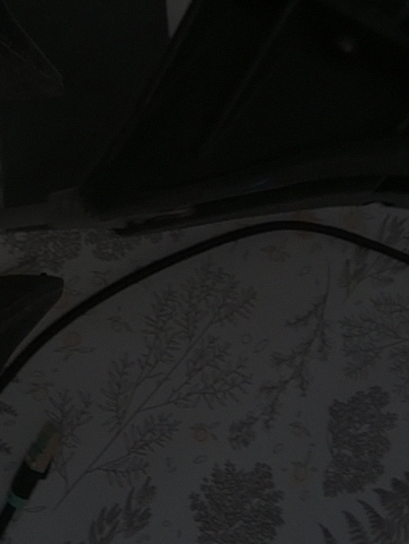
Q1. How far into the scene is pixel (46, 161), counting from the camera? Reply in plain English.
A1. The scene depth at pixel (46, 161) is 31.6 centimetres.

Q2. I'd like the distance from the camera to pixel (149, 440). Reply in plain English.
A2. From the viewpoint of this photo, pixel (149, 440) is 37.0 centimetres away.

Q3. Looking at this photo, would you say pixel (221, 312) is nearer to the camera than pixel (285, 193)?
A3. no

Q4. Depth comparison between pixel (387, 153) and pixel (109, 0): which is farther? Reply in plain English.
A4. Checking pixel (387, 153) against pixel (109, 0), the farther from the camera turns out to be pixel (109, 0).

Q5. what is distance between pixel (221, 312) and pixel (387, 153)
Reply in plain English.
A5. The Euclidean distance from pixel (221, 312) to pixel (387, 153) measures 25.2 centimetres.

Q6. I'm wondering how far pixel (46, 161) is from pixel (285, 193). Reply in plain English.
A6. The straight-line distance between pixel (285, 193) and pixel (46, 161) is 18.2 centimetres.

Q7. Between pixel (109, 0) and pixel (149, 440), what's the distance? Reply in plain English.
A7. A straight line from pixel (109, 0) to pixel (149, 440) would be 25.1 centimetres long.

